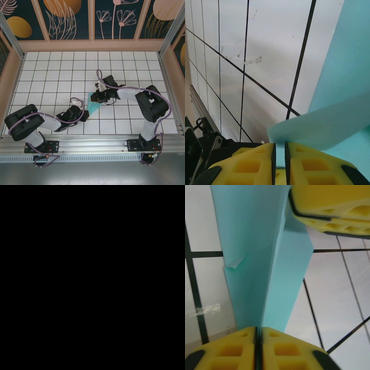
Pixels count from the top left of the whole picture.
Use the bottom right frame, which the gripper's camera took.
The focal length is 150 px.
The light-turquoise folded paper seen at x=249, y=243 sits 6.7 centimetres from the gripper's fingertips.
